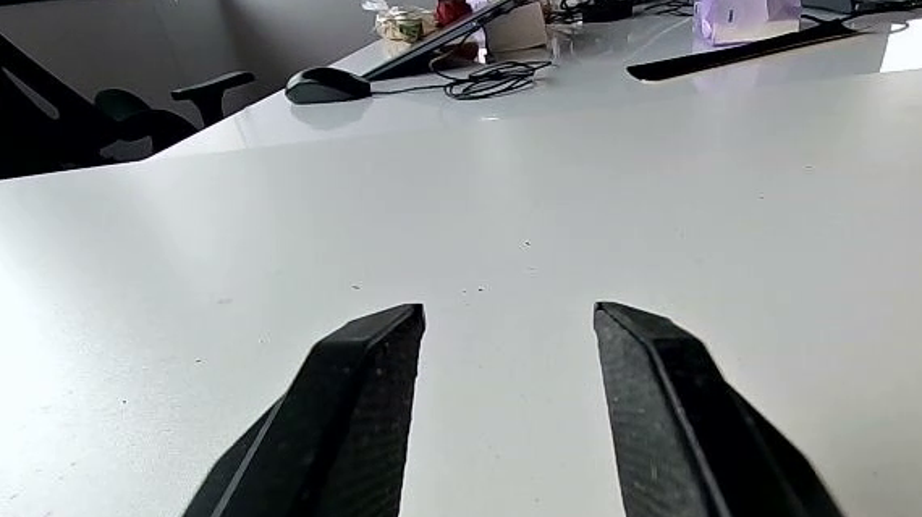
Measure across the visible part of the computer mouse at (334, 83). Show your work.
True span: about 10.5 cm
Opposite edges: (285, 87), (367, 82)
Span in the image = sqrt((367 - 285)^2 + (87 - 82)^2) = 82 px
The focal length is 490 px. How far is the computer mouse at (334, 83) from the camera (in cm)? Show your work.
Depth = focal length * true span / span in the image = 490 * 10.5 / 82 = 62.7 cm
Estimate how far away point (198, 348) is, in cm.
19.7
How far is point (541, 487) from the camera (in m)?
0.126
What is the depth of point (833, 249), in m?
0.196
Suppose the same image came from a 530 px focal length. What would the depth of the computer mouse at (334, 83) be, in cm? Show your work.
Depth = focal length * true span / span in the image = 530 * 10.5 / 82 = 67.9 cm
